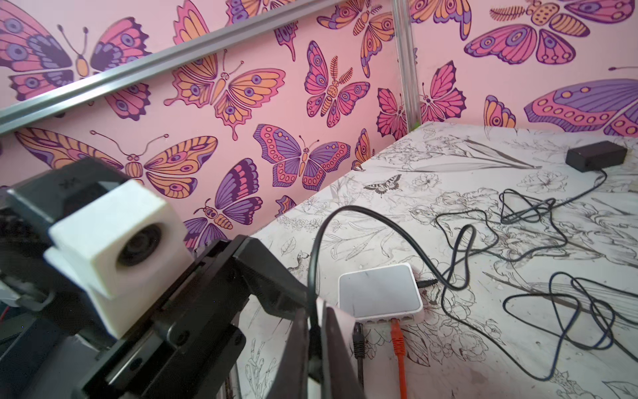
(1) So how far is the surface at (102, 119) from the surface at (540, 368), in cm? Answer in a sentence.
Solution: A straight line from the surface at (102, 119) to the surface at (540, 368) would be 72.3 cm long.
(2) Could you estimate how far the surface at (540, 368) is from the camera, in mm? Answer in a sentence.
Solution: The distance between the lens and the surface at (540, 368) is 204 mm.
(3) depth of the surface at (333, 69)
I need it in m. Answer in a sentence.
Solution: The camera is separated from the surface at (333, 69) by 0.606 m.
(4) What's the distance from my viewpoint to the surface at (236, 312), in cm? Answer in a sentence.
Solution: Looking through the camera, the surface at (236, 312) is about 16.7 cm away.
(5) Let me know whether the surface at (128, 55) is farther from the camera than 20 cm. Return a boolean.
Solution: true
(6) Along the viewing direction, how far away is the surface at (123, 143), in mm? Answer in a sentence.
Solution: From the viewpoint of this photo, the surface at (123, 143) is 466 mm away.
